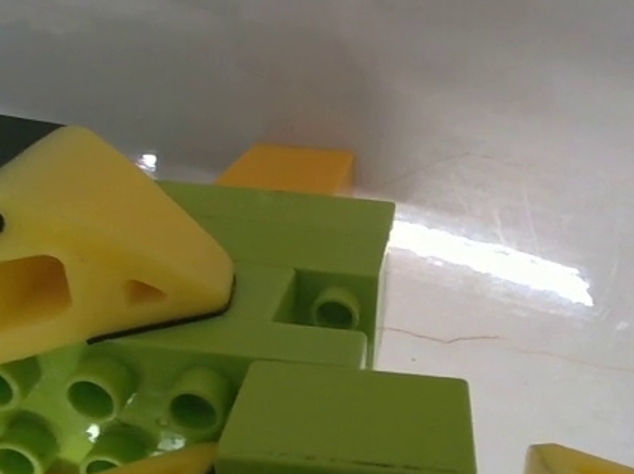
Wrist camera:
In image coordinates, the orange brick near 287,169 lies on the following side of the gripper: left.
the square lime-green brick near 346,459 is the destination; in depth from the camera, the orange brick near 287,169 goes closer
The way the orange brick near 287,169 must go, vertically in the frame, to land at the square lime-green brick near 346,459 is down.
